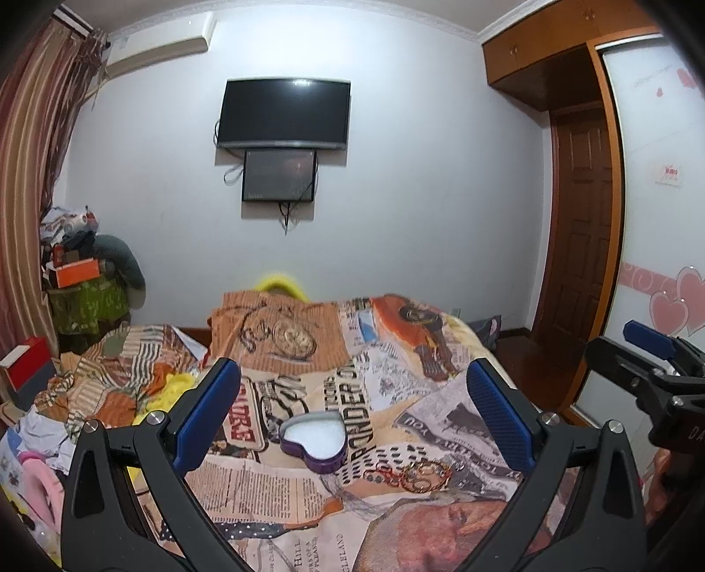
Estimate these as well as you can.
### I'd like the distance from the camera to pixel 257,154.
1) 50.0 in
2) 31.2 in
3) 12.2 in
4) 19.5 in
1

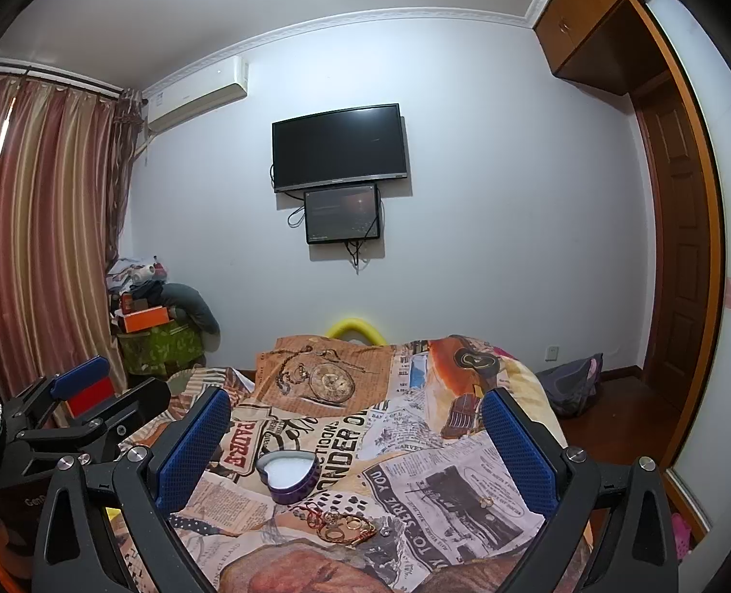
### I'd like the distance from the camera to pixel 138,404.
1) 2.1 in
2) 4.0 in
2

